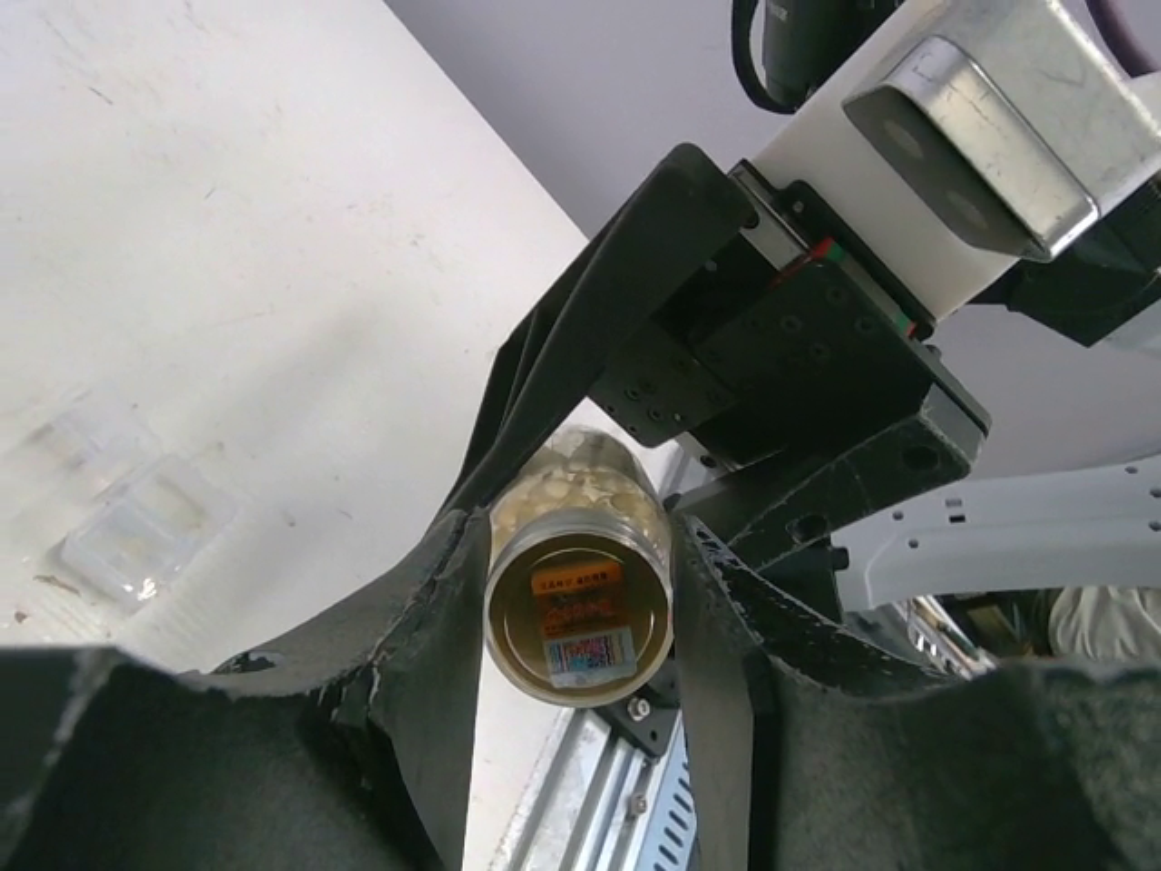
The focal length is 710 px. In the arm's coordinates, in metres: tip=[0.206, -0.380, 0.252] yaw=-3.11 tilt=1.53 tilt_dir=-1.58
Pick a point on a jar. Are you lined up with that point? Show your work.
Jar: pixel (577, 597)
Where the gripper would land, going straight down: (581, 528)
Gap right in the picture ≈ 0.002 m
Gap up in the picture ≈ -0.014 m
Picture right, in the arm's axes = (cos(yaw), sin(yaw)) = (cos(-3.11), sin(-3.11)) = (-1.000, -0.032)
Picture up, in the arm's axes = (-sin(yaw), cos(yaw)) = (0.032, -1.000)
Move = gap right · picture right + gap up · picture up = 0.002 · (-1.000, -0.032) + (-0.014) · (0.032, -1.000) = (-0.002, 0.014) m
New position = tip + move = (0.206, -0.380) + (-0.002, 0.014) = (0.204, -0.366) m
Length of the move = √((-0.002)² + 0.014²) = 0.014 m
Lined up (within 0.02 m)? 0.014 < 0.02, so yes
